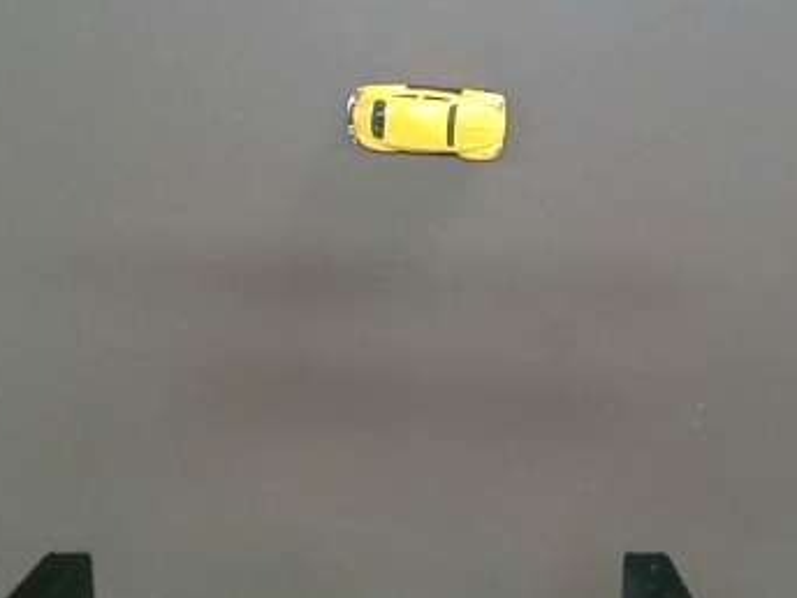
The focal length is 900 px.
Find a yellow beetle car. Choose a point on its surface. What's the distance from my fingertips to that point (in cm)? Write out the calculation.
Where the fingertips would meet: at (360, 567), depth ≈ 16.4 cm
Yellow beetle car: at (392, 114), depth ≈ 60.6 cm
Forward = object depth - fingertip depth = 60.6 - 16.4 = 44.2 cm
Right of the fingertips ≈ -0.6 cm
Down from the fingertips ≈ -13.8 cm
Straight-line distance = √(forward² + right² + down²) = √(44.2² + (-0.6)² + (-13.8)²) = 46.3 cm
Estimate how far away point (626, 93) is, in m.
0.629
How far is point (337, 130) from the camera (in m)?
0.644
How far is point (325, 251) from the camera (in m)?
0.663
